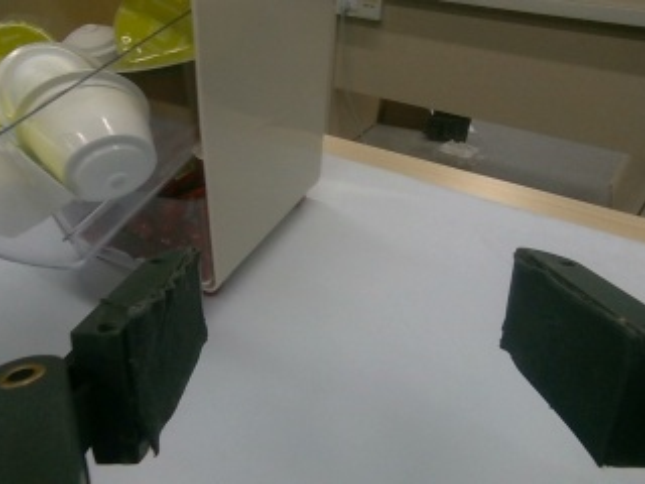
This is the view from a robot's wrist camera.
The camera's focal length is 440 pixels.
1. Could you figure out which of pixel column 297, row 273 and pixel column 37, row 51 is farther away?
When pixel column 297, row 273 and pixel column 37, row 51 are compared by camera distance, the farther is pixel column 297, row 273.
2. What's the distance from my viewpoint to pixel column 418, row 65? Round it.
The range from the camera to pixel column 418, row 65 is 157 cm.
3. What's the z-distance of pixel column 583, row 380 from the camera? Round it.
Seen from the camera, pixel column 583, row 380 lies at a depth of 8 cm.
4. How far off is pixel column 367, row 289 from whoever took this picture? Round it.
From the lens, pixel column 367, row 289 is about 29 cm away.
5. I want to know how far pixel column 514, row 57 is from the camera. Round it.
The distance from the camera to pixel column 514, row 57 is 142 cm.
6. Estimate how far from the lens pixel column 25, row 305 is. Round it.
Measured from the camera, pixel column 25, row 305 is 27 cm away.
